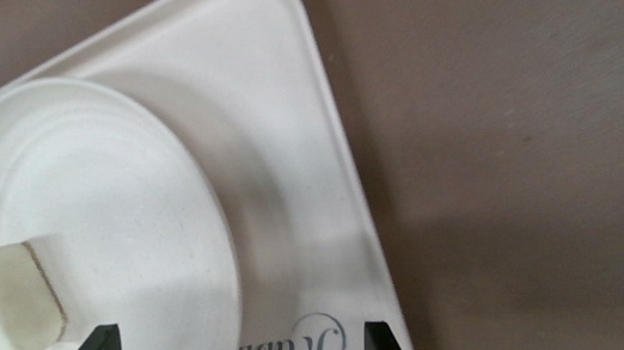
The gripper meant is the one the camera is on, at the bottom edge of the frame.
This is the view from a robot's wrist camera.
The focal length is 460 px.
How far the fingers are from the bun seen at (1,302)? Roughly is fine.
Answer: 6in
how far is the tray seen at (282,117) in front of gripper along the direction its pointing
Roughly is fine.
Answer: 2in
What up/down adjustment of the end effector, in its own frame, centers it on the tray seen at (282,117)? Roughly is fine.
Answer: up by 3in
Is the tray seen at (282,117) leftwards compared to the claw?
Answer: no
